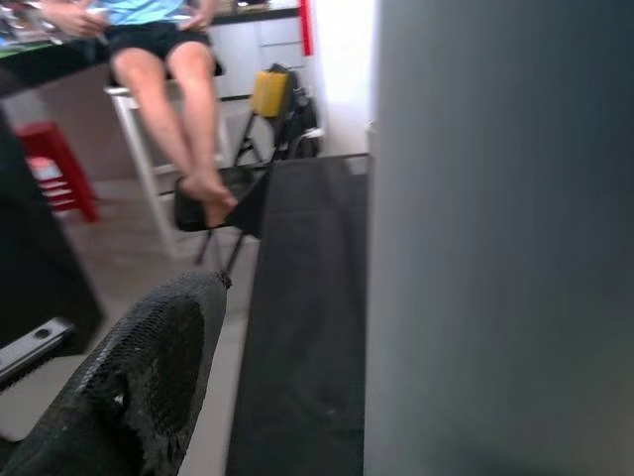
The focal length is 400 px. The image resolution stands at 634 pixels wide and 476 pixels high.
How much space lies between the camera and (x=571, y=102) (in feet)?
0.24

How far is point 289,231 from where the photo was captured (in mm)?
408

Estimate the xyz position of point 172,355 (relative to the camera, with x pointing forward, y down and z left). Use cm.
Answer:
(6.9, 2.1, 2.4)

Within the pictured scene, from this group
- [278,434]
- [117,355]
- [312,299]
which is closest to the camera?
[117,355]

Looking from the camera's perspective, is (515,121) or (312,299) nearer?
(515,121)

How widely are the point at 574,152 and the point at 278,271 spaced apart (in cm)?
29.2

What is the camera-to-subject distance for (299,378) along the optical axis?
252 mm

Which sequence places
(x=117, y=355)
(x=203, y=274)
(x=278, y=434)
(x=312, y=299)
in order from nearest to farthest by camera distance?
(x=117, y=355) → (x=203, y=274) → (x=278, y=434) → (x=312, y=299)

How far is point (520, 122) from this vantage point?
7.8 centimetres

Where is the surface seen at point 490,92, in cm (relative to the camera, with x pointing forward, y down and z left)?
(8.0, -2.8, -3.5)

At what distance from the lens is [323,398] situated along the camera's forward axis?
23.9 centimetres

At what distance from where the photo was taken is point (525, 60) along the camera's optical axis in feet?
0.25

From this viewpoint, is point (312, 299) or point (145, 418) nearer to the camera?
point (145, 418)

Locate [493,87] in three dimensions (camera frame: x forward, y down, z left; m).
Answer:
(0.079, -0.029, -0.035)

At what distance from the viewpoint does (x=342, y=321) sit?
0.29 meters

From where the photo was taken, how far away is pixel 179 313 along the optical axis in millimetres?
73

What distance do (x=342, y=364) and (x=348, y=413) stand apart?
0.04 meters

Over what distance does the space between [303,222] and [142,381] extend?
0.36 meters

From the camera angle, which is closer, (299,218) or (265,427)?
(265,427)

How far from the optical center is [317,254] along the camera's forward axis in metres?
0.37

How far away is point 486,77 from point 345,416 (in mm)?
200
